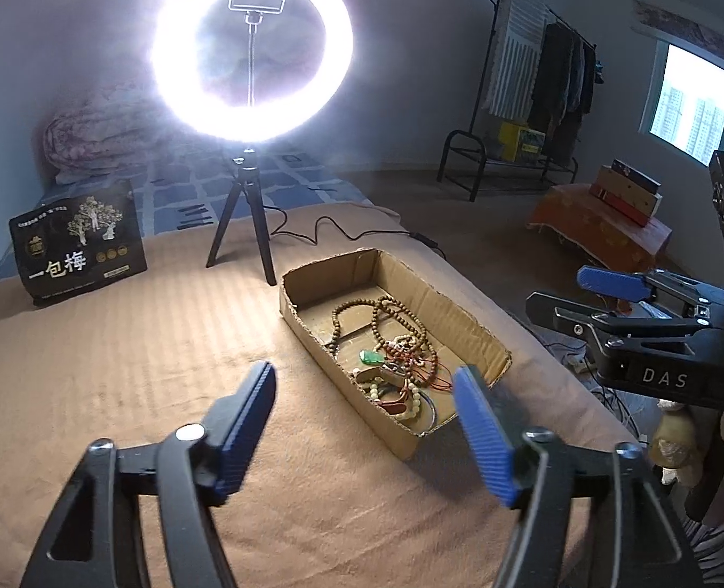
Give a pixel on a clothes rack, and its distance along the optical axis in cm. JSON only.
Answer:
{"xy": [538, 80], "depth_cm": 164.4}

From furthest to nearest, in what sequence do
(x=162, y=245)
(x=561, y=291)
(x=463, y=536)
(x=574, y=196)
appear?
1. (x=574, y=196)
2. (x=561, y=291)
3. (x=162, y=245)
4. (x=463, y=536)

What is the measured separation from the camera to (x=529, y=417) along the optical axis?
34.9 cm

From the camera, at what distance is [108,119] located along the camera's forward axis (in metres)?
0.717

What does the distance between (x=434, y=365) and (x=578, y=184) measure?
6.072ft

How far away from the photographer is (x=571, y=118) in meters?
1.774

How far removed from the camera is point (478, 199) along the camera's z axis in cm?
189.0

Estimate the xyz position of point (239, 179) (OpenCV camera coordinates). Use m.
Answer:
(-0.179, -0.166, 0.435)

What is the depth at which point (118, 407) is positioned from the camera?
27.7 cm

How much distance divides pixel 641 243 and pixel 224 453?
1727 millimetres

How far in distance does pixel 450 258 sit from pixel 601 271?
1123 millimetres

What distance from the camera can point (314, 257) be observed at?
55.9cm

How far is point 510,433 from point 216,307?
16.87 inches

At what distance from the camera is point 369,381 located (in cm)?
36.7

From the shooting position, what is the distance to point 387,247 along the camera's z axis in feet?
2.034

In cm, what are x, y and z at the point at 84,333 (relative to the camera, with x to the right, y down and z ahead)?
(-39.0, 5.9, 33.7)

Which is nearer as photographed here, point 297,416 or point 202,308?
point 297,416

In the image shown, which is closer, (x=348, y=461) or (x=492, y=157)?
(x=348, y=461)
